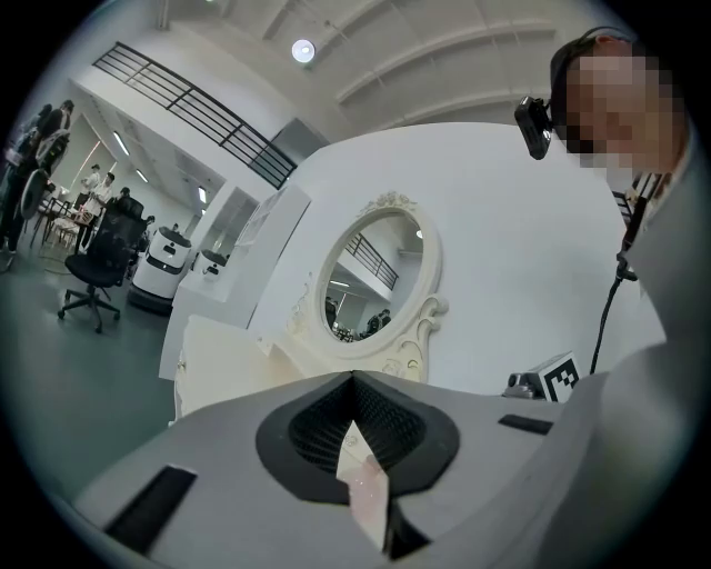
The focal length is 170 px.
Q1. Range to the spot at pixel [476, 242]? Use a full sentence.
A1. From where the picture was taken, the spot at pixel [476, 242] is about 0.46 metres away.

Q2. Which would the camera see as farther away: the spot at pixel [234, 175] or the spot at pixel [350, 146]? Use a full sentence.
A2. Of the spot at pixel [234, 175] and the spot at pixel [350, 146], the one sitting further away is the spot at pixel [234, 175].

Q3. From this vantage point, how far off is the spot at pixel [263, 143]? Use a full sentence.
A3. Seen from the camera, the spot at pixel [263, 143] lies at a depth of 2.72 metres.

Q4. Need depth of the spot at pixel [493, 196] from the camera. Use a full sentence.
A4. The picture puts the spot at pixel [493, 196] at a depth of 0.46 metres.

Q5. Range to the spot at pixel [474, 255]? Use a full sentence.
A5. Seen from the camera, the spot at pixel [474, 255] lies at a depth of 0.45 metres.

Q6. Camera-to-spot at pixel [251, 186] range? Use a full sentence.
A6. The camera's distance to the spot at pixel [251, 186] comes out to 2.65 metres.

